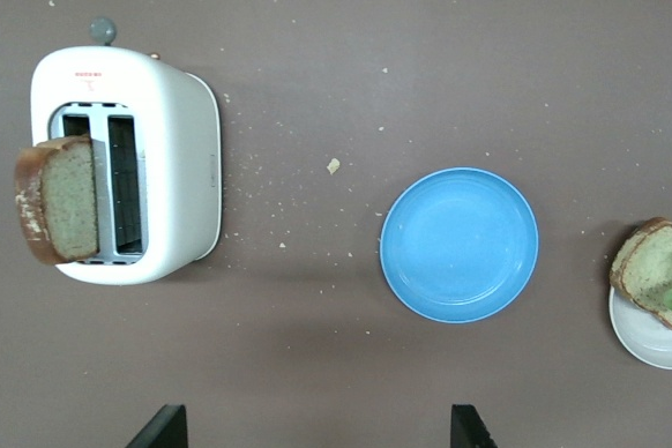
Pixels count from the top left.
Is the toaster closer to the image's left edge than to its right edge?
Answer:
yes
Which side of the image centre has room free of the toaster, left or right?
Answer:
right
